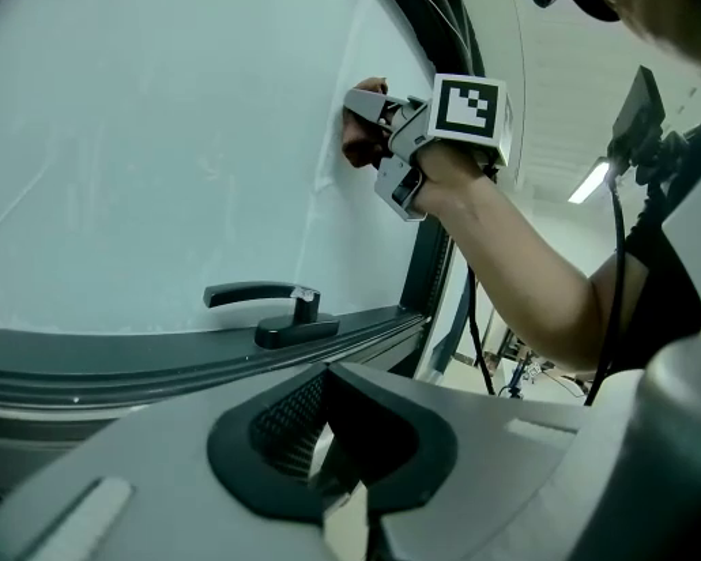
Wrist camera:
Query: is the surface at x=158, y=300 nearer to camera compared to the surface at x=294, y=243
(Y/N)
Result: Y
Query: Tell me the distance from the camera to the cloth at x=361, y=136.
Result: 21.9 cm
Query: distance from camera to the surface at x=296, y=91?
Result: 17.7 cm
Query: What's the camera depth reading for the surface at x=458, y=379?
Result: 232.2 cm
Query: What's the distance from my viewpoint to the surface at x=325, y=76?
Result: 19.8 cm
Query: Say which is nearer to the lens: the surface at x=200, y=259 or the surface at x=509, y=287.
Result: the surface at x=200, y=259
Query: For the log: distance between the cloth at x=361, y=136 and the surface at x=325, y=76?
Result: 10.5 cm
